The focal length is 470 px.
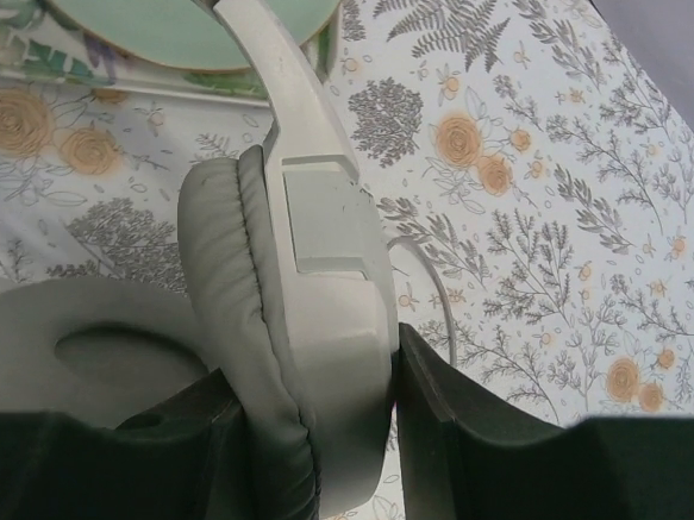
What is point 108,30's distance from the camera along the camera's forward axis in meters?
0.253

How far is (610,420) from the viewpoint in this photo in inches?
1.31

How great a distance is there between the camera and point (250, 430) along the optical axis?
0.282 feet

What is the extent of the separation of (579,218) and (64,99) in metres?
0.386

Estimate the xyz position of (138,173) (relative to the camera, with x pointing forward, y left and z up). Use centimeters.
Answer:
(28.4, 12.6, 5.3)

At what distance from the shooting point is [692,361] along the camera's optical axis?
44.4cm

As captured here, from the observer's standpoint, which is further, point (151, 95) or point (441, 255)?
point (441, 255)

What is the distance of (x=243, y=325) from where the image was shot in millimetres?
89

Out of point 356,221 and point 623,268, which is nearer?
point 356,221

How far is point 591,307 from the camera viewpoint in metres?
0.402

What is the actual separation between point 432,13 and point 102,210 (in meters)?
0.269

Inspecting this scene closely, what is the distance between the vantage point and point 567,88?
1.288 ft

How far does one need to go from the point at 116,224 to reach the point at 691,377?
516mm

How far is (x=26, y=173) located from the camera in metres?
0.264

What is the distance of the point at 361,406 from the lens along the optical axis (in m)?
0.100

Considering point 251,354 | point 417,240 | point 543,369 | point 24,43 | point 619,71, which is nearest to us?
point 251,354

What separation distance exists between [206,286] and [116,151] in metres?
0.229

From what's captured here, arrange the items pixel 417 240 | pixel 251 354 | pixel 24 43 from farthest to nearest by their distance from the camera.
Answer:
pixel 417 240, pixel 24 43, pixel 251 354

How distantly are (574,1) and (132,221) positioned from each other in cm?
39.1

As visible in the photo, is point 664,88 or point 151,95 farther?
point 664,88

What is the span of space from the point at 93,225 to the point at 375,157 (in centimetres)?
18.8

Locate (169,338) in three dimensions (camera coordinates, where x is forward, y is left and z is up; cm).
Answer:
(18.1, 6.9, -3.1)

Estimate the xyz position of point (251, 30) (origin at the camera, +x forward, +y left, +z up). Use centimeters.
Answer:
(9.9, 2.0, 4.8)
